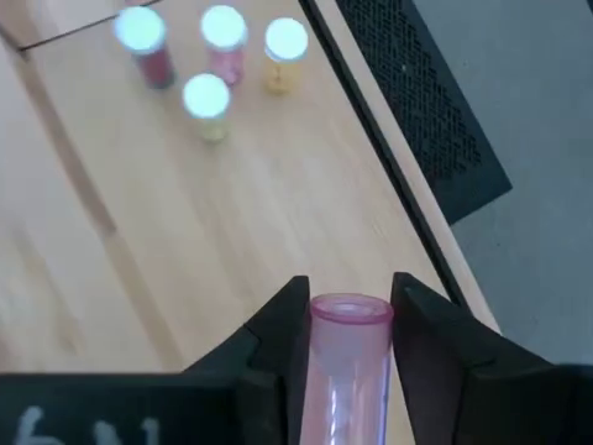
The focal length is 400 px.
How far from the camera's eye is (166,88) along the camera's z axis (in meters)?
0.295

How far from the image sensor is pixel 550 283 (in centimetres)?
125.2

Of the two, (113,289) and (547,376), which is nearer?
(547,376)

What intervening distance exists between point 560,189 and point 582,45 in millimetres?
522

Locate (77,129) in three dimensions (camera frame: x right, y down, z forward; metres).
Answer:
(-0.153, -0.065, 0.285)

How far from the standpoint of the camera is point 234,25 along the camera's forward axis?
241mm

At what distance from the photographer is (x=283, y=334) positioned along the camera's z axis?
0.074 meters

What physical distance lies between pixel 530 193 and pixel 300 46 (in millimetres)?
1275

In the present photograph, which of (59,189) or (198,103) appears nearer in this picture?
(198,103)

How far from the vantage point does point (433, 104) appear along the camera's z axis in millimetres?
661

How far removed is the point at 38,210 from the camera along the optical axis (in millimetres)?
320

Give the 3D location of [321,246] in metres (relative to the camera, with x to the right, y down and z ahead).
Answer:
(0.019, 0.018, 0.300)

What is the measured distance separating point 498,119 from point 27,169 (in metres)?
1.328

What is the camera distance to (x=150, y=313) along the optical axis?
1.062ft

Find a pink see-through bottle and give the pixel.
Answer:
(347, 340)

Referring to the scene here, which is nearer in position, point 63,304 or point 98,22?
point 98,22

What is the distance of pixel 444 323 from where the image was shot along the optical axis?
7.5 cm

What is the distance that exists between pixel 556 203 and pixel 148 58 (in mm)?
1396
